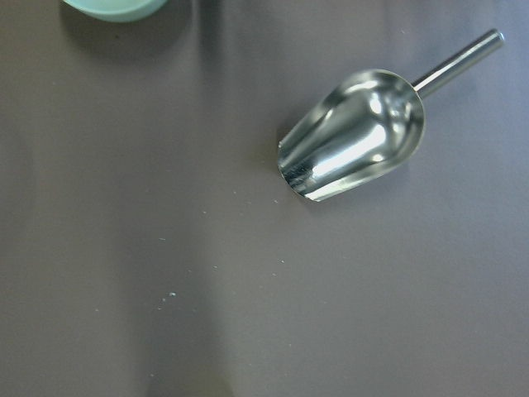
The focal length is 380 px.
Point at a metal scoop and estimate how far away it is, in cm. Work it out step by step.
Position in the image: (362, 131)
Edge pixels: (362, 71), (420, 137)
Span in pixels = √((420 - 362)² + (137 - 71)²) = 88 px
Actual span ≈ 8.5 cm
Depth = focal length × actual span / span in pixels = 380 × 8.5 / 88 = 36.7 cm
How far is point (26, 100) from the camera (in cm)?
39.2
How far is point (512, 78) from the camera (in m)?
0.408
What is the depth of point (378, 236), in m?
0.401
